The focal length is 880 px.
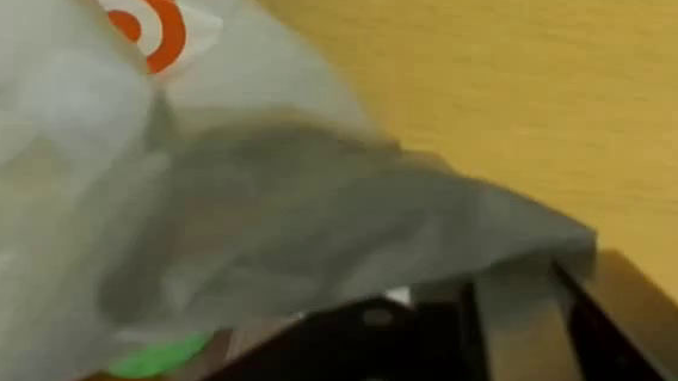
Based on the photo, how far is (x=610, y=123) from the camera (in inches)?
17.63

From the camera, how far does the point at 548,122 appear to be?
1.423ft

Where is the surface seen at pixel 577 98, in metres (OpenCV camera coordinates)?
(0.118, -0.046, 0.433)

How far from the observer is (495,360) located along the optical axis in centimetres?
10.4

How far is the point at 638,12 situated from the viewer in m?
0.421

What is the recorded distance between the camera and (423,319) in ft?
0.416

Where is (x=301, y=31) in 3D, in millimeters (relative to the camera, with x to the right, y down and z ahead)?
(-16, -68, 368)

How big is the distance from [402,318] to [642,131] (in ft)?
1.220

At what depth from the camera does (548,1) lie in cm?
40.1

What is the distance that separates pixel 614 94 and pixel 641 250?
10.6 centimetres

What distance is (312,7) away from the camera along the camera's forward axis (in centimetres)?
36.4

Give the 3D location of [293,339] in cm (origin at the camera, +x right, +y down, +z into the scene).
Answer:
(-0.6, 1.9, 11.5)

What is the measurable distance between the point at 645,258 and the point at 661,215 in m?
0.028

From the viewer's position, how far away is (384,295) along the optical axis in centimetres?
12.5

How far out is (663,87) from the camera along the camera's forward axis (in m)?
0.449
